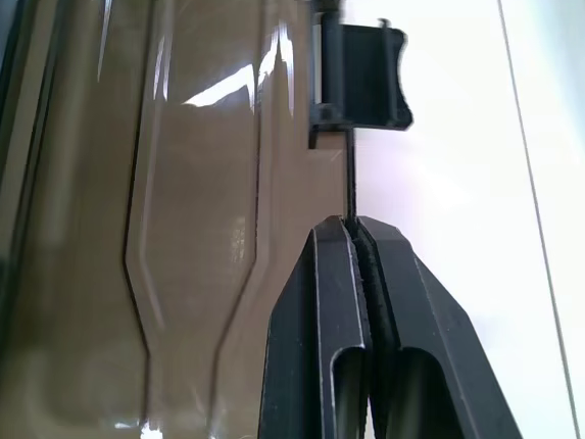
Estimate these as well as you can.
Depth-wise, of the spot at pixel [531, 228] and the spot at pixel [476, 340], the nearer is the spot at pixel [476, 340].
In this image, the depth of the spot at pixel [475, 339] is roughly 6 cm.
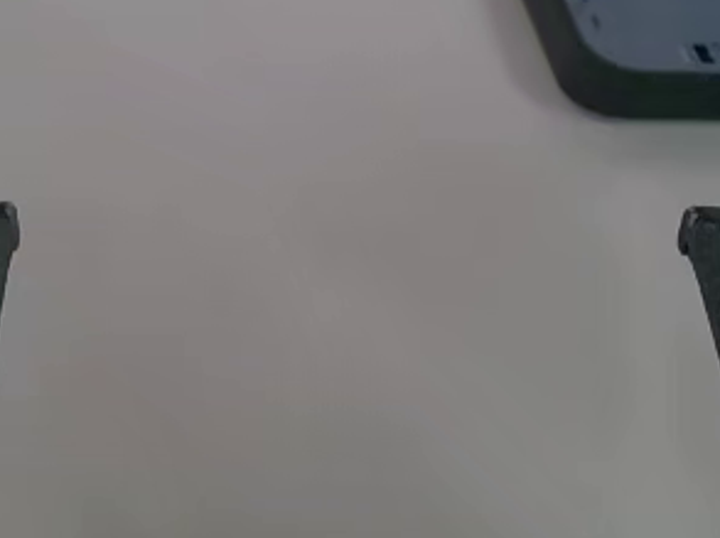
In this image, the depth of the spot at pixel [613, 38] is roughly 25 cm.
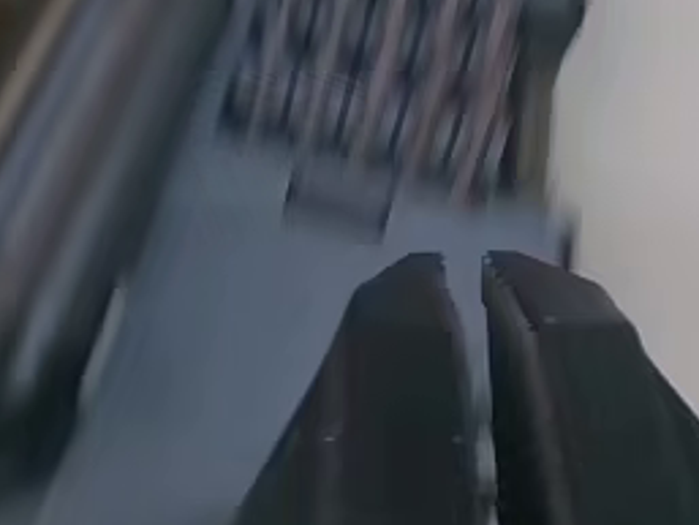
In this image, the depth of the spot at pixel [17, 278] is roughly 12 cm.
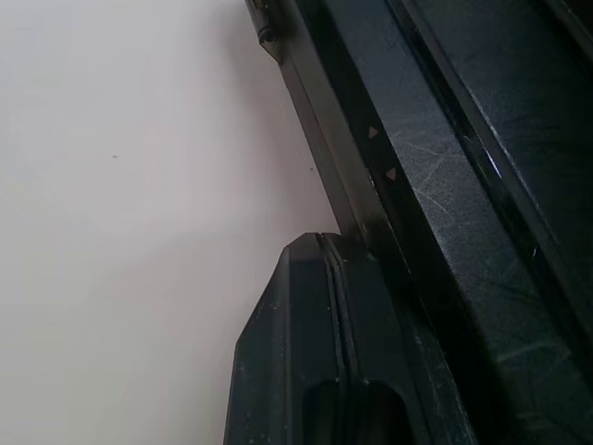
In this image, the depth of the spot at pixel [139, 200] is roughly 10 cm.
